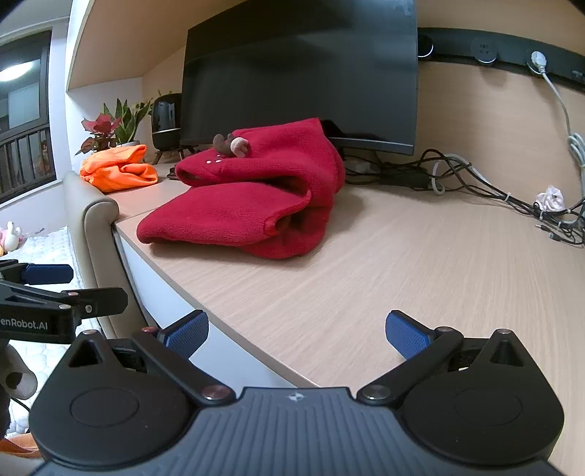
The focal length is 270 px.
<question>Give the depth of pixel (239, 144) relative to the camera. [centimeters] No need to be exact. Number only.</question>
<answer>34</answer>
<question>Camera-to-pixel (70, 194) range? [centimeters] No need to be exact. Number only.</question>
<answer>49</answer>
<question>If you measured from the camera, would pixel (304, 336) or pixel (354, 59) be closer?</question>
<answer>pixel (304, 336)</answer>
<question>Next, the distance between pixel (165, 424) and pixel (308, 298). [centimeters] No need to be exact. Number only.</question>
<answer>19</answer>
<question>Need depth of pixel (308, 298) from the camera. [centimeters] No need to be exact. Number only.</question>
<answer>23</answer>
